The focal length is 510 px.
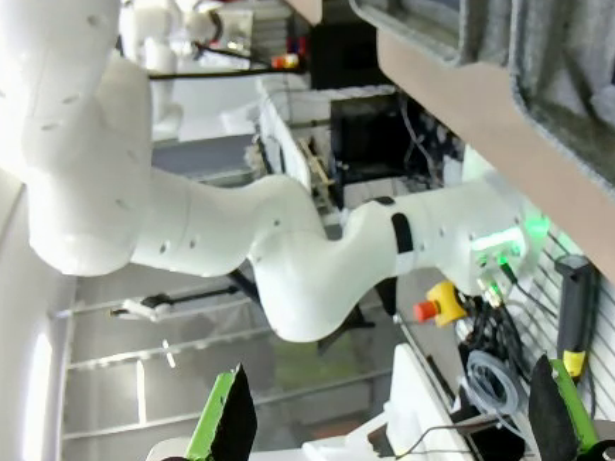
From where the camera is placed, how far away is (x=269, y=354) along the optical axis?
12.277 ft

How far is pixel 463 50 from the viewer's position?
421mm

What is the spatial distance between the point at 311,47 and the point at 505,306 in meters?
1.196

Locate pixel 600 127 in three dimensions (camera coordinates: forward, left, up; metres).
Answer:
(0.332, -0.212, 0.077)

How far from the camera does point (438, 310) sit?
0.941 metres

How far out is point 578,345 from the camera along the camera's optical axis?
1.949 feet

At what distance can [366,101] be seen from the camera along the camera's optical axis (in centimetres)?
267.4

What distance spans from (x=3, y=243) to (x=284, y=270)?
2989 mm

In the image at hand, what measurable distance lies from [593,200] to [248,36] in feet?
5.693

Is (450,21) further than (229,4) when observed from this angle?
No

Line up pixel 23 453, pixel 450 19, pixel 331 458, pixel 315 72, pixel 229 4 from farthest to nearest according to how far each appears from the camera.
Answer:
pixel 23 453, pixel 229 4, pixel 315 72, pixel 331 458, pixel 450 19

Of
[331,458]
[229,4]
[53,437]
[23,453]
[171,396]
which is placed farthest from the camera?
[171,396]

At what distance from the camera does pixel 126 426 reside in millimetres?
2963

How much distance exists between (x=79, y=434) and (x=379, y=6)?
311.1 cm

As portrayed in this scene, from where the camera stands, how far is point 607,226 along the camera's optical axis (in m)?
0.370

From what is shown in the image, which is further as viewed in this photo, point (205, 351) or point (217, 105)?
point (205, 351)

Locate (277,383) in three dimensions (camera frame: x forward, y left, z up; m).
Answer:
(3.664, 0.226, -1.111)

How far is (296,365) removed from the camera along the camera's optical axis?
3.793m

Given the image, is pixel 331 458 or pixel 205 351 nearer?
pixel 331 458

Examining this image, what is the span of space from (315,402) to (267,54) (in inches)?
103.09

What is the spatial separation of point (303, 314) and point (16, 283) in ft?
9.999

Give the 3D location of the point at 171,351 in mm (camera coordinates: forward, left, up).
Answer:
(3502, 961, -840)

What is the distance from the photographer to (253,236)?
2.091 ft
